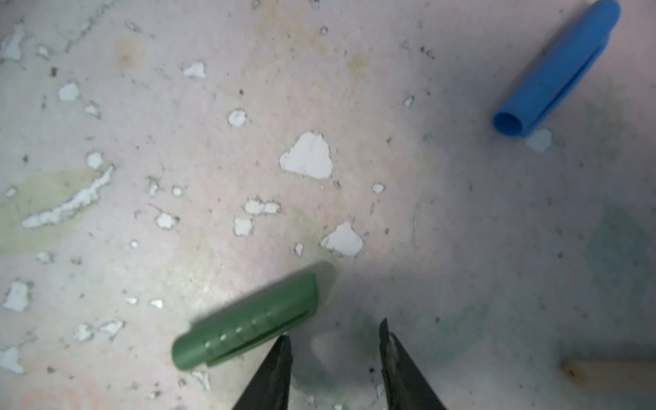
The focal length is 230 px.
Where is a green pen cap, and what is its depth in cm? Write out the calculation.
Pixel: (283, 305)
Opposite edges: (172, 361), (317, 289)
Span in pixels = √((317 - 172)² + (361 - 289)²) = 162 px
Actual span ≈ 6.4 cm
Distance from the camera = focal length · actual span / span in pixels = 230 · 6.4 / 162 = 9.1 cm
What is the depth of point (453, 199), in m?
0.099
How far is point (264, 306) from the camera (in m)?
0.091
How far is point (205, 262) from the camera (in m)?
0.095
